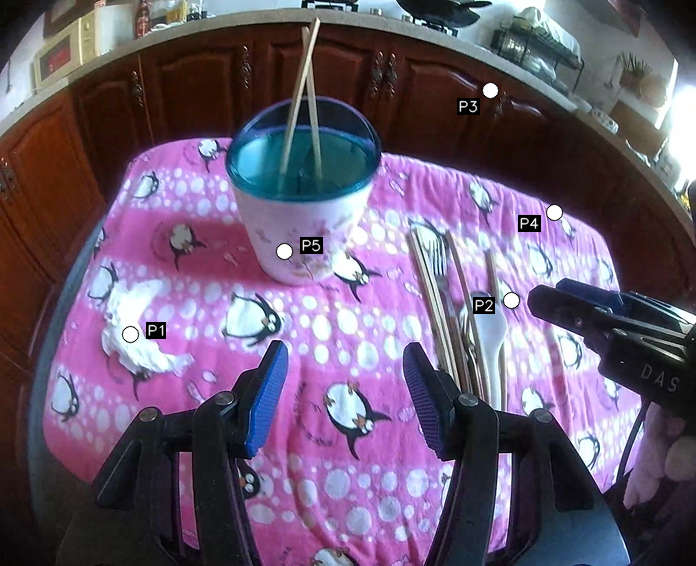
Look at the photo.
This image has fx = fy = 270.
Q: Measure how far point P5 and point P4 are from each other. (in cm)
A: That's roughly 43.1cm.
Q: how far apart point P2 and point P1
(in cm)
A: Around 39.7cm, point to point.
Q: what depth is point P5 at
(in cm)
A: Roughly 20.8cm.
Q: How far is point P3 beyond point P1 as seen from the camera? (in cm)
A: By about 46.1cm.
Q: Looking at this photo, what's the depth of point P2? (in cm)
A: The depth is 28.1cm.
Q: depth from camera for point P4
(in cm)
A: The camera is 33.7cm from point P4.
